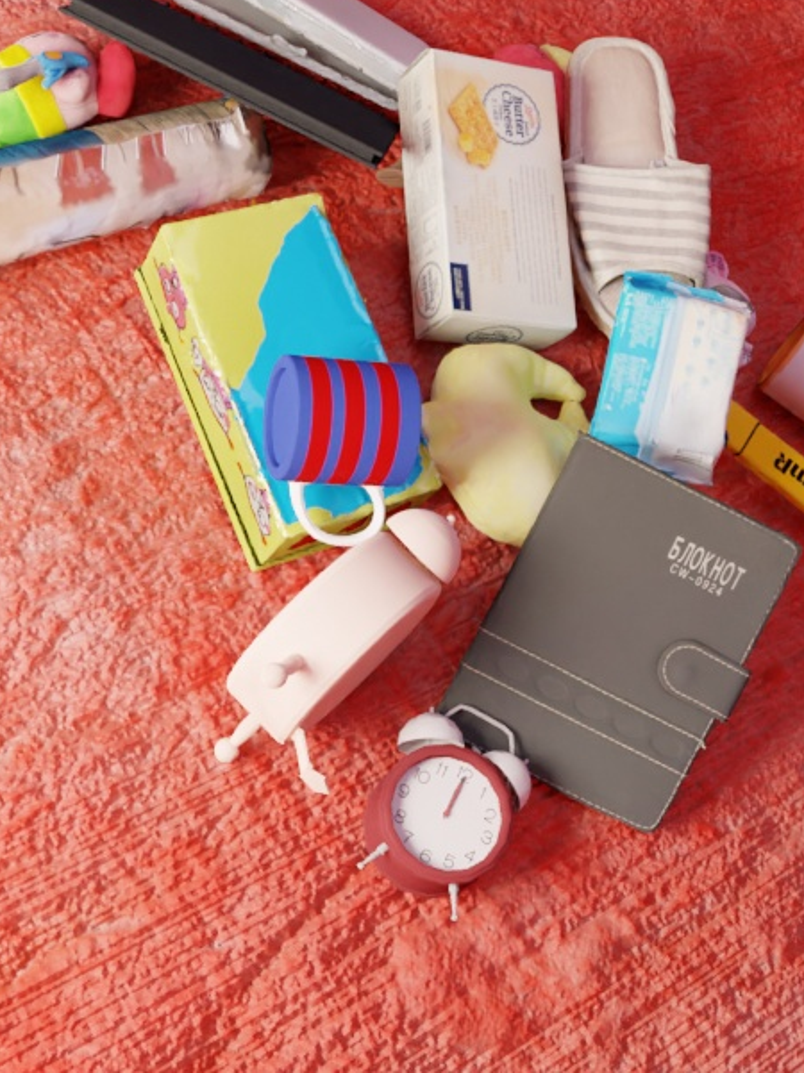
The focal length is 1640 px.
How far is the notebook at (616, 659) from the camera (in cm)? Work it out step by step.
Edge pixels: (697, 490), (543, 783)
Actual size ≈ 20.8 cm
Size in the image = √((697 - 543)² + (783 - 490)²) = 331 px
Depth = focal length × actual size / size in the image = 1640 × 20.8 / 331 = 103.1 cm
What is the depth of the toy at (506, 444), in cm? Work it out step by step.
Edge pixels: (561, 366), (473, 526)
Actual size ≈ 12.5 cm
Size in the image = √((561 - 473)² + (526 - 366)²) = 183 px
Depth = focal length × actual size / size in the image = 1640 × 12.5 / 183 = 112.0 cm
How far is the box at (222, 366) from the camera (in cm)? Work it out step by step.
Edge pixels: (179, 220), (312, 554)
Actual size ≈ 23.2 cm
Size in the image = √((312 - 179)² + (554 - 220)²) = 360 px
Depth = focal length × actual size / size in the image = 1640 × 23.2 / 360 = 105.7 cm
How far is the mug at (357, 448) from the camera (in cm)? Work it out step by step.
Edge pixels: (344, 359), (345, 547)
Actual size ≈ 11.3 cm
Size in the image = √((345 - 344)² + (547 - 359)²) = 188 px
Depth = focal length × actual size / size in the image = 1640 × 11.3 / 188 = 98.6 cm
